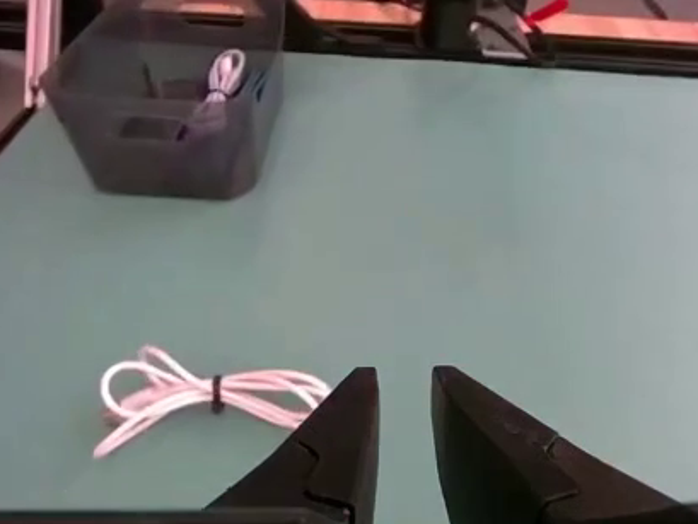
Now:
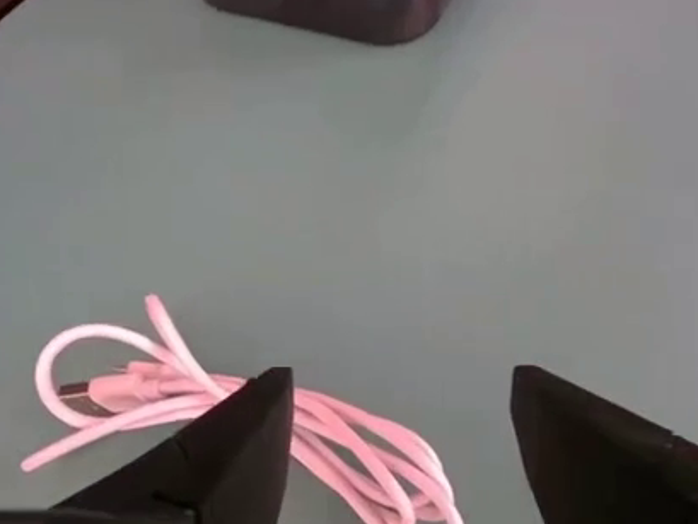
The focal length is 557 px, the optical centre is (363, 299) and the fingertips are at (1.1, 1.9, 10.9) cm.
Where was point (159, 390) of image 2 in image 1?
[168, 390]
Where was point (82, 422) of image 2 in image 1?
[130, 414]
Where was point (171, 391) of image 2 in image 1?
[175, 390]
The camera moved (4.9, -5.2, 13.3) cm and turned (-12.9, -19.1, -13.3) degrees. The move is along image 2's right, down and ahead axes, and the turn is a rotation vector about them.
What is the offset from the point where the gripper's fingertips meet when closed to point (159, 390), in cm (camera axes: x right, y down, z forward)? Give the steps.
Match in image 1: (168, 390)
Lens distortion: small
Without the rotation = (168, 390) rotated by (12.9, 19.1, 13.3) degrees = (360, 239)
Shift in x = 360 - 159 = 201 px
Pixels from centre = 360 - 363 = -3 px
Depth = (focal length * move right - pixels from centre * move ahead) / shift = (557 * 4.9 - (-3) * 13.3) / 201 = (2729.3 - (-39.9)) / 201 = 2769.2 / 201 = 13.8 cm
Right of the camera = (x - centre x) * depth / focal length = (159 - 363) * 13.8 / 557 = -5.1 cm
Down from the camera = (y - centre y) * depth / focal length = (390 - 299) * 13.8 / 557 = 2.3 cm
From the fingertips = (right, down, depth) - fingertips = (-5.1, 2.3, 13.8) - (1.1, 1.9, 10.9) = (-6.2, 0.4, 2.9) cm
Between the fingers? no
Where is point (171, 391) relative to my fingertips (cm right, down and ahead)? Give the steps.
Match in image 1: (175, 390)
Lens distortion: small
Without the rotation = (175, 390) rotated by (12.9, 19.1, 13.3) degrees = (366, 240)
Shift in x = 366 - 171 = 195 px
Pixels from centre = 366 - 363 = 3 px
Depth = (focal length * move right - pixels from centre * move ahead) / shift = (557 * 4.9 - 3 * 13.3) / 195 = (2729.3 - 39.9) / 195 = 2689.4 / 195 = 13.8 cm
Right of the camera = (x - centre x) * depth / focal length = (171 - 363) * 13.8 / 557 = -4.8 cm
Down from the camera = (y - centre y) * depth / focal length = (391 - 299) * 13.8 / 557 = 2.3 cm
From the fingertips = (right, down, depth) - fingertips = (-4.8, 2.3, 13.8) - (1.1, 1.9, 10.9) = (-5.9, 0.4, 2.9) cm
Between the fingers? no
